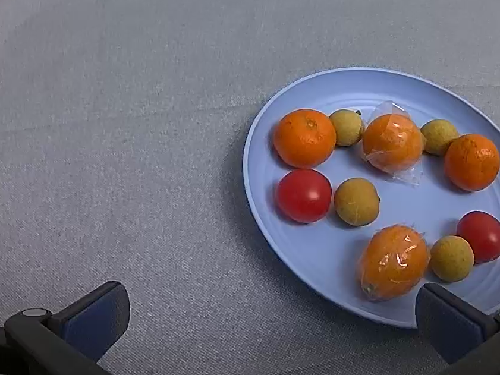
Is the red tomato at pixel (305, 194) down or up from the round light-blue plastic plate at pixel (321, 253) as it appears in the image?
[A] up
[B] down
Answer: [A]
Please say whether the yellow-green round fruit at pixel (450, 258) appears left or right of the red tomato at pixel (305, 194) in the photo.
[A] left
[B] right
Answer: [B]
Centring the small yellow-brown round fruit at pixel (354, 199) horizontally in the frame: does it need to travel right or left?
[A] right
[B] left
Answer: [B]
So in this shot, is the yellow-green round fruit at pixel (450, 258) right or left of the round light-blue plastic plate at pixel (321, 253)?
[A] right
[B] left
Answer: [A]
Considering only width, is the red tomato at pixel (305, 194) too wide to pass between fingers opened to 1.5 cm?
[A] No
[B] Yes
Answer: [B]
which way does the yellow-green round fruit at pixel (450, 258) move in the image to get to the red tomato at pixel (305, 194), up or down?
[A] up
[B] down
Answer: [A]
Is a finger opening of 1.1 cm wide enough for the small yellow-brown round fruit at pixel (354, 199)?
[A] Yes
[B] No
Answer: [B]
